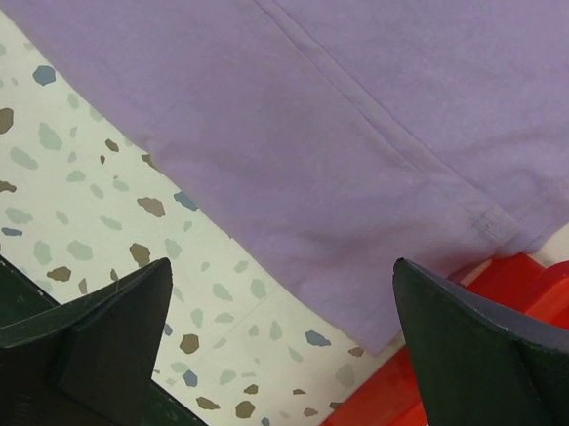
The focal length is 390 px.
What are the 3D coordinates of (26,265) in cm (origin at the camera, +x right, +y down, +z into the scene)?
(-19.5, 4.0, 28.7)

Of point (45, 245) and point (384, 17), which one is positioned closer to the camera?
point (384, 17)

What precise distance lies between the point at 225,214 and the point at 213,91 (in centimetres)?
7.9

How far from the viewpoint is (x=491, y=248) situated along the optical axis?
241 millimetres

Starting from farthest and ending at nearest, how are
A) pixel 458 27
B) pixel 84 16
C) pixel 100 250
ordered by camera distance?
pixel 100 250, pixel 84 16, pixel 458 27

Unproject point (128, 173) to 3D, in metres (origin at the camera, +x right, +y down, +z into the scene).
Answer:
(-0.105, -0.027, 0.259)

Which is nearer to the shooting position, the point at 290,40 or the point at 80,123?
the point at 290,40

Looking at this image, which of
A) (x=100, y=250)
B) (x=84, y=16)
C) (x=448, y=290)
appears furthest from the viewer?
(x=100, y=250)

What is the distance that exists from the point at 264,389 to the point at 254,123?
199 mm

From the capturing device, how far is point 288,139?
9.45 inches

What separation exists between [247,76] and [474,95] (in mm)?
133

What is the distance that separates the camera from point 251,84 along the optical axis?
0.23 metres

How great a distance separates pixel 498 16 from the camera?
0.690 feet

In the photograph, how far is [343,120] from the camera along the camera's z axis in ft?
0.77

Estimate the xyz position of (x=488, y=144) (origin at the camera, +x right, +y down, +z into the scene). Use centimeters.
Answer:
(12.1, -4.1, 22.7)

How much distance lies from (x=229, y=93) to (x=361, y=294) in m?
0.16

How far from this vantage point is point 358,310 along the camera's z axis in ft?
0.87

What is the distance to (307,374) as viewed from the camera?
0.28m

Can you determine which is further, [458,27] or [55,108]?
[55,108]

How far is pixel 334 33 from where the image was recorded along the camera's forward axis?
221 millimetres

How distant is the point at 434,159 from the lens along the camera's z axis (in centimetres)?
23.3

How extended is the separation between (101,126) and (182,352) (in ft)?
0.57

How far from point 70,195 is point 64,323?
213 mm
